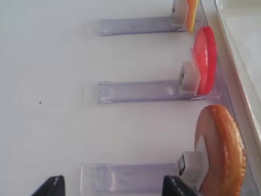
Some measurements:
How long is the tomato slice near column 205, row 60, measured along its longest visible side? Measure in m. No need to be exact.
0.08 m
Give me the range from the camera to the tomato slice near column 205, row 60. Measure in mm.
338 mm
